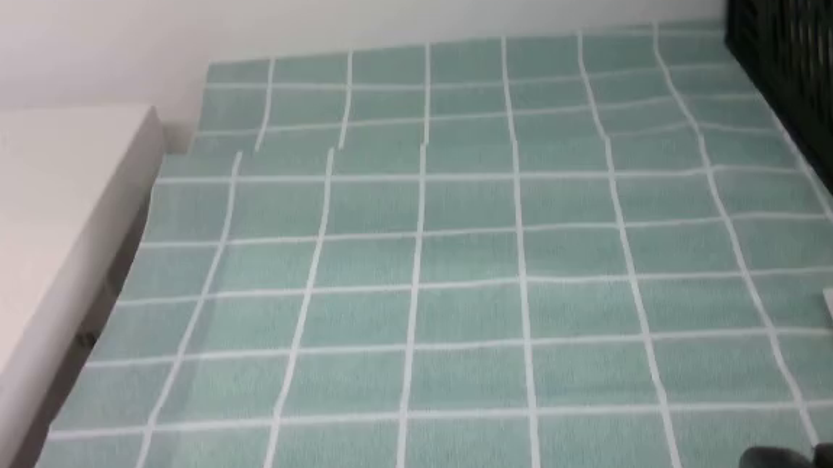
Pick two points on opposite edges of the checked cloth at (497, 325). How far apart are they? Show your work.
True size: about 30.7 cm
Endpoints: (107, 325), (830, 325)
Size in pixels = 830 - 107 = 723 px
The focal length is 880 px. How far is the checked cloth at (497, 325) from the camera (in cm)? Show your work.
Depth = focal length * true size / size in pixels = 880 * 30.7 / 723 = 37.4 cm
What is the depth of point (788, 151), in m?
0.462
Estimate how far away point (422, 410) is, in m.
0.339
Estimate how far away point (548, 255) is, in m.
0.407
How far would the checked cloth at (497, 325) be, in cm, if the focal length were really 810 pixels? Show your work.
Depth = focal length * true size / size in pixels = 810 * 30.7 / 723 = 34.4 cm
